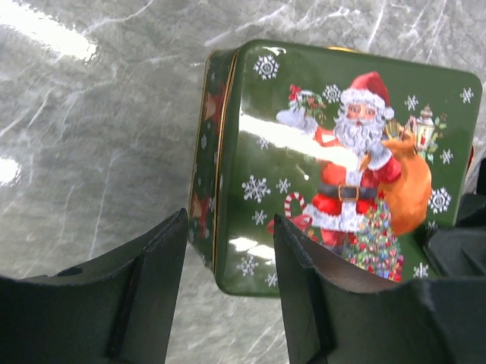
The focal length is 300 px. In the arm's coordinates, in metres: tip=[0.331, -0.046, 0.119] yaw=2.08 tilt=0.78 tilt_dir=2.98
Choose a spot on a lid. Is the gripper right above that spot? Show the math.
Lid: at (342, 167)
Where the gripper would land: (164, 170)
Gap right in the picture ~ 0.085 m
Gap up in the picture ~ 0.015 m
Picture right, in the arm's axes = (cos(yaw), sin(yaw)) = (cos(2.08), sin(2.08)) = (-0.487, 0.873)
Picture up, in the arm's axes = (-sin(yaw), cos(yaw)) = (-0.873, -0.487)
Move = gap right * picture right + gap up * picture up = 0.085 * (-0.487, 0.873) + 0.015 * (-0.873, -0.487) = (-0.054, 0.067) m
New position = tip + move = (0.331, -0.046) + (-0.054, 0.067) = (0.277, 0.021) m
Distance to move = sqrt((-0.054)**2 + 0.067**2) = 0.086 m
Lined up (within 0.02 m)? 0.086 >= 0.02, so no
